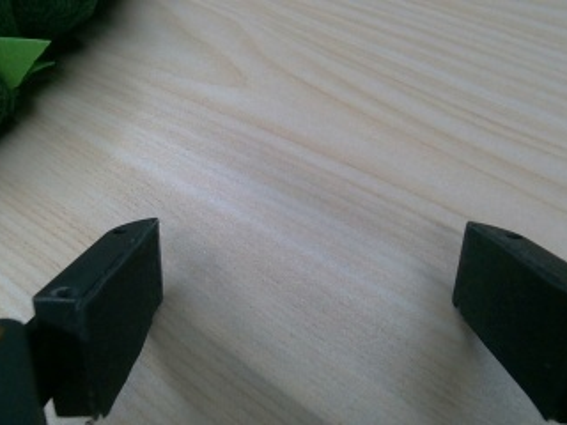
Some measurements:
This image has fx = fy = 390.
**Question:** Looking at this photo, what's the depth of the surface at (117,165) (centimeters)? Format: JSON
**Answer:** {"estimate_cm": 12.3}

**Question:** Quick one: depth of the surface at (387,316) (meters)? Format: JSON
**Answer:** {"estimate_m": 0.102}

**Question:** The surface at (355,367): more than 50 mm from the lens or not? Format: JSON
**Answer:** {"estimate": true}

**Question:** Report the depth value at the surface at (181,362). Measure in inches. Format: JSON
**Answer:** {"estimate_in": 3.7}

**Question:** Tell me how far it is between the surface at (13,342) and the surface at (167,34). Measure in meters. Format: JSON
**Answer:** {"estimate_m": 0.138}

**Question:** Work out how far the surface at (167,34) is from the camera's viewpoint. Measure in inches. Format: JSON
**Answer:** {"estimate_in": 6.1}

